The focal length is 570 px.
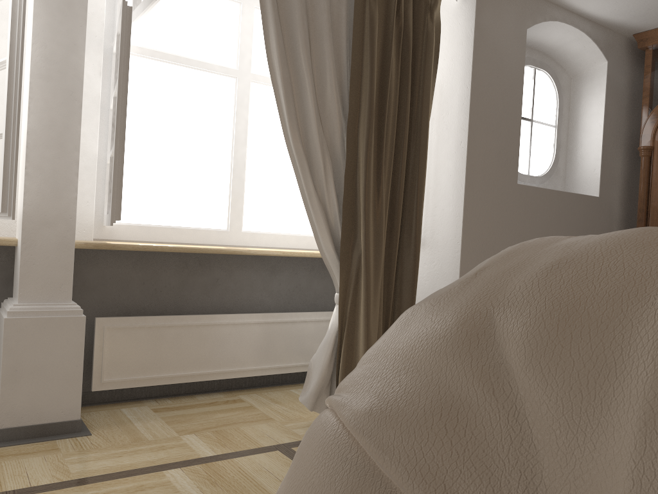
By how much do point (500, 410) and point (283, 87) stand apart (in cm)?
231

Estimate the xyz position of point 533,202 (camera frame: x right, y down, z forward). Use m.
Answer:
(1.16, -0.25, 3.23)

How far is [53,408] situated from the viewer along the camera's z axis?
2.33 metres

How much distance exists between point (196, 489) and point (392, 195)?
1.61m

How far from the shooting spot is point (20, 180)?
2.41 metres

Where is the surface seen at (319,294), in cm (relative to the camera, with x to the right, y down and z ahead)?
(-6, 30, 353)

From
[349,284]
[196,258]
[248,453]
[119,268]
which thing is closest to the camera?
[248,453]

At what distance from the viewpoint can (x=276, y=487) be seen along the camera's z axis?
6.53 feet

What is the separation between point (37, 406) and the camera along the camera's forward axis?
2.30 m

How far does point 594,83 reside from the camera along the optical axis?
3.66 metres

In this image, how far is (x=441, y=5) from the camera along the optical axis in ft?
10.2

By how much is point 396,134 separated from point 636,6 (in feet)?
5.49

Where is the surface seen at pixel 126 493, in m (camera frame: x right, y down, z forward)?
(-0.67, 0.81, 1.88)

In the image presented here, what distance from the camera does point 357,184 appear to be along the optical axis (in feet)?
8.77

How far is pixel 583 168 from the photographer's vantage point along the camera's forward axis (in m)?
3.70

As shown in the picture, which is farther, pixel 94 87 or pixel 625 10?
pixel 625 10

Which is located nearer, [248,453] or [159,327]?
[248,453]

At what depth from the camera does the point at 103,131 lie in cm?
289

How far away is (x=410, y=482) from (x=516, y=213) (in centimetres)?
299

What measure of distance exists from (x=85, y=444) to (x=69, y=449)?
0.07 metres

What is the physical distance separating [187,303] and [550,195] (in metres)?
2.15

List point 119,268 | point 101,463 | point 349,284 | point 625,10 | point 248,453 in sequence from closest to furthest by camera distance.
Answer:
point 101,463 → point 248,453 → point 349,284 → point 119,268 → point 625,10
